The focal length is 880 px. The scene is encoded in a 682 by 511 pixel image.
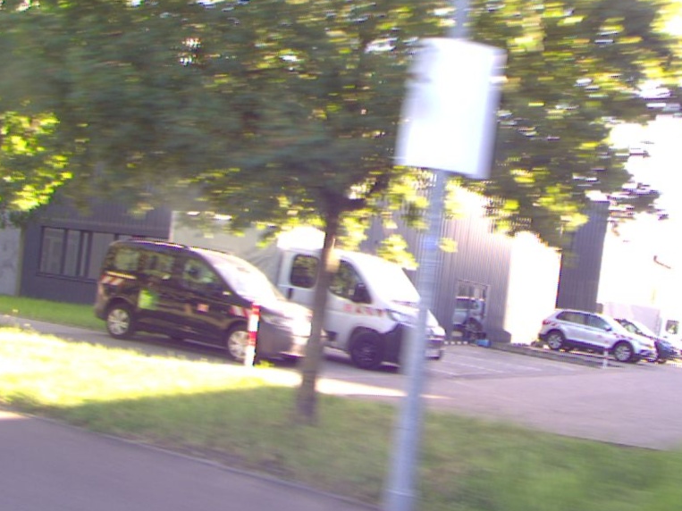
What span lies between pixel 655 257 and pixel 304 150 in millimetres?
49284

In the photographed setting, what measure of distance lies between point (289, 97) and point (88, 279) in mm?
24995

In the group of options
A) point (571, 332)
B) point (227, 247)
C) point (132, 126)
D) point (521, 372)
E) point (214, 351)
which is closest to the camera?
point (132, 126)

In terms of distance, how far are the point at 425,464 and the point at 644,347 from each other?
27.0 m

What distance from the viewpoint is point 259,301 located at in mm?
13308

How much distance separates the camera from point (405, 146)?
6.05m

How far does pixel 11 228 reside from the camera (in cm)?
3186

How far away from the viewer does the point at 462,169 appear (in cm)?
595

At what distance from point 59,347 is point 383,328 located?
615 cm

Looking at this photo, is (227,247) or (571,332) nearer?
(227,247)

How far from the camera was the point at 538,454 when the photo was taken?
782cm

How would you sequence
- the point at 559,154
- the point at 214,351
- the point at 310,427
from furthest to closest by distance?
1. the point at 214,351
2. the point at 310,427
3. the point at 559,154

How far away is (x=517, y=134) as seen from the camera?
20.7 feet

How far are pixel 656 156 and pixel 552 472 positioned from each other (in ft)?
10.5

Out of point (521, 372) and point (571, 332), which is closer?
point (521, 372)

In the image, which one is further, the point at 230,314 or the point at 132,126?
the point at 230,314

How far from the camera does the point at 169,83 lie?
659cm

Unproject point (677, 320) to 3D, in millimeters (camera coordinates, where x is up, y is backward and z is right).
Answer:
(-2968, -40905, 15990)

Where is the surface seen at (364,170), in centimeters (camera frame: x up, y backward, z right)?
(59, -645, 17)

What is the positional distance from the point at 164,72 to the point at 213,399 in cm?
377

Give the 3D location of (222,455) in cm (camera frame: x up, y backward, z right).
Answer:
(-158, -719, -97)

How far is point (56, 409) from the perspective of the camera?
8551 millimetres

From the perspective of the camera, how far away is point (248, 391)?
1015cm
